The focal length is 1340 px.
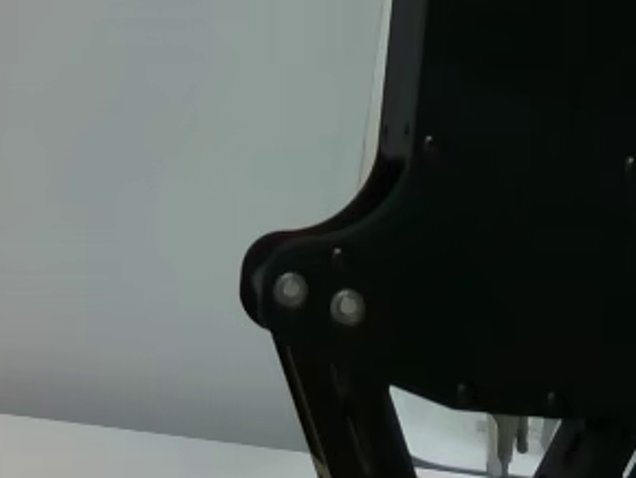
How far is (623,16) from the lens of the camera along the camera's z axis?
0.22 metres

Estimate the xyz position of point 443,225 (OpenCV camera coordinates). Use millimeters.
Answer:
(20, -2, 221)

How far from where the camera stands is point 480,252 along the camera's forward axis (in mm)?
223

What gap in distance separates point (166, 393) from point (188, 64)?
0.691 ft

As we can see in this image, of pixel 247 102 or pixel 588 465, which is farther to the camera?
pixel 247 102

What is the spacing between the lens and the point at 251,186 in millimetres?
823

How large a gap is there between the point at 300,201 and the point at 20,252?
178mm

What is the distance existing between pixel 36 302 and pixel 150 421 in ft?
0.35

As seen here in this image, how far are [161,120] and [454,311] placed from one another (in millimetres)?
608

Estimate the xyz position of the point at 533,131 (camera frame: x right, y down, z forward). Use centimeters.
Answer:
(3.5, -1.8, 22.2)

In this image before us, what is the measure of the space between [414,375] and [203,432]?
25.64 inches

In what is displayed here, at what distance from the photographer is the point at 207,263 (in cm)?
83.5

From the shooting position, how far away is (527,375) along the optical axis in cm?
22.7

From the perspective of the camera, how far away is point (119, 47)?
2.637 ft

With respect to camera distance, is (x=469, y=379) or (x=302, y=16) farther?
(x=302, y=16)

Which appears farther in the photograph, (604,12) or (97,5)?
(97,5)

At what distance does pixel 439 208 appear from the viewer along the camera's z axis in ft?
0.72

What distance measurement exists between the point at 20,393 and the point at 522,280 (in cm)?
67.5

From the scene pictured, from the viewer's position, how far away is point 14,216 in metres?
0.83

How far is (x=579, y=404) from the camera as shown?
0.756ft

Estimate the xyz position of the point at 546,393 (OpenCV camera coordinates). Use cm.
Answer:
(3.8, 2.6, 22.9)
